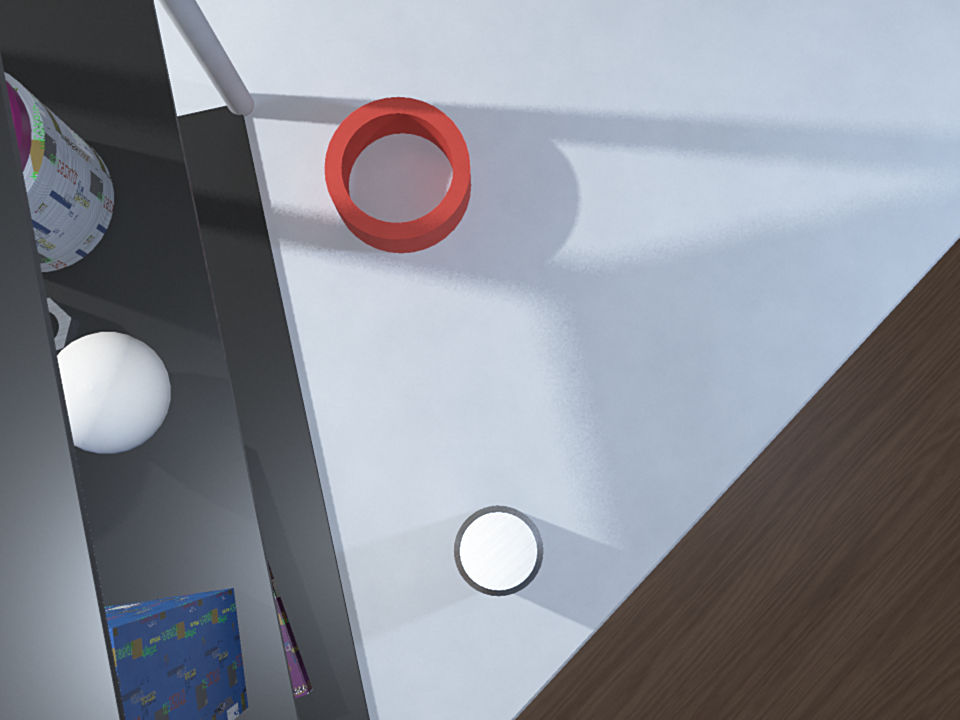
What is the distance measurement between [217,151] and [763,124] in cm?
39.1

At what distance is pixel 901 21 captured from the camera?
91.8 centimetres

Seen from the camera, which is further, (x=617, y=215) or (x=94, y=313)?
(x=617, y=215)

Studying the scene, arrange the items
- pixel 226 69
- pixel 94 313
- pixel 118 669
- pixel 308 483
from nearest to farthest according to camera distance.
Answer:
pixel 118 669 < pixel 94 313 < pixel 226 69 < pixel 308 483

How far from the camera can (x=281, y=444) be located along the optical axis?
2.891 feet

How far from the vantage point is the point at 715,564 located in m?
1.48

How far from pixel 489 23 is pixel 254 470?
14.25 inches

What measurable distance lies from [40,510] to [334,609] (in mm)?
534

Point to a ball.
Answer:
(113,391)

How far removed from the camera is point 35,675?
1.135ft

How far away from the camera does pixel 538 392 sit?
88.9 cm

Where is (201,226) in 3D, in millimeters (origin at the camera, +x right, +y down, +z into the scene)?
(-197, -95, 899)

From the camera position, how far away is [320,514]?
0.88 m

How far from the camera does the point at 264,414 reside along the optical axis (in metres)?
0.88

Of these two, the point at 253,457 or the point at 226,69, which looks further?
the point at 253,457

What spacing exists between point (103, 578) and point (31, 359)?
281mm

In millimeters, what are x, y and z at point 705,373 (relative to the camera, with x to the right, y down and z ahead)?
(158, 9, 890)

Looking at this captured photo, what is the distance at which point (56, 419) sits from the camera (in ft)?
1.16
